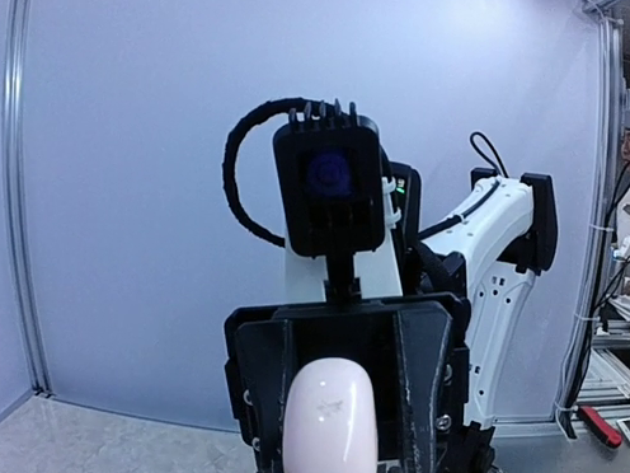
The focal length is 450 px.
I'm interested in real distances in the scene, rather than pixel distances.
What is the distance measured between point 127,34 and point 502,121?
0.612 meters

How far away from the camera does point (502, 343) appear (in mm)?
470

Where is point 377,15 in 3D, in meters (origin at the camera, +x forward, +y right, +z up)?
(0.613, 0.092, 0.330)

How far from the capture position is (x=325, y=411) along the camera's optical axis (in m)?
0.086

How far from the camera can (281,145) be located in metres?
0.146

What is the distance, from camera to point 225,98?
25.88 inches

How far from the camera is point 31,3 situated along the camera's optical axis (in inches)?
25.69

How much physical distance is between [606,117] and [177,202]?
0.698 metres

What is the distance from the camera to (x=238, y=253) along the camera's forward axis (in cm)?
69.9

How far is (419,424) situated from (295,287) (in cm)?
9.1

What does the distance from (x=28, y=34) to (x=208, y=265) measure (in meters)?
0.563

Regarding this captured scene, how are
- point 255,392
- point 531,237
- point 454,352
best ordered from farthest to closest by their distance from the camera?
point 531,237 → point 454,352 → point 255,392

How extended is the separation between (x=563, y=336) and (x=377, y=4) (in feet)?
2.019

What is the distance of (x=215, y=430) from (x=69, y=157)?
0.531 metres

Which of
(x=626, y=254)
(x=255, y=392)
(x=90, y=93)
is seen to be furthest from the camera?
(x=90, y=93)

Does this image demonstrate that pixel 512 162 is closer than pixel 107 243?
Yes

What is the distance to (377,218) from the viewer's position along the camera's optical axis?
0.516 feet

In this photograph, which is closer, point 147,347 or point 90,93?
point 90,93

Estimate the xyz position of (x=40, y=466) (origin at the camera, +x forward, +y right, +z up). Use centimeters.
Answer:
(53.0, -42.2, -34.0)

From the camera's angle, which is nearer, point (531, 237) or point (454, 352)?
point (454, 352)

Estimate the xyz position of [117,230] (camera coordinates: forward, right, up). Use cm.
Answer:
(71.3, -33.5, 1.3)

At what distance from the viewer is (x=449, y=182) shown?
2.127 ft

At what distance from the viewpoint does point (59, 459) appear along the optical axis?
0.554 meters
